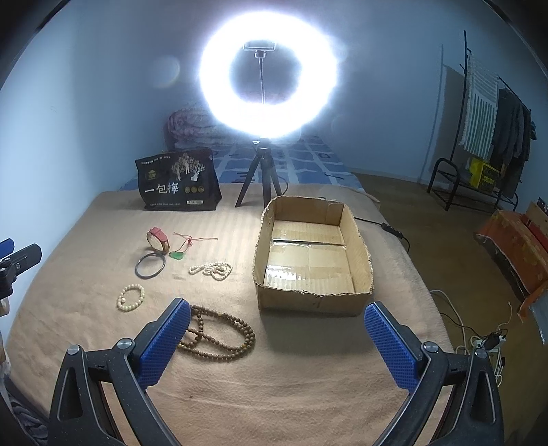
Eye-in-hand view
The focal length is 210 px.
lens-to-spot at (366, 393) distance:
20.2 cm.
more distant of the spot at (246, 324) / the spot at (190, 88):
The spot at (190, 88).
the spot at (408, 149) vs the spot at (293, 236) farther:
The spot at (408, 149).
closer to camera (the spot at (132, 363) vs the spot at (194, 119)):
The spot at (132, 363).
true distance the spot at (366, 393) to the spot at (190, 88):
180.3 cm.
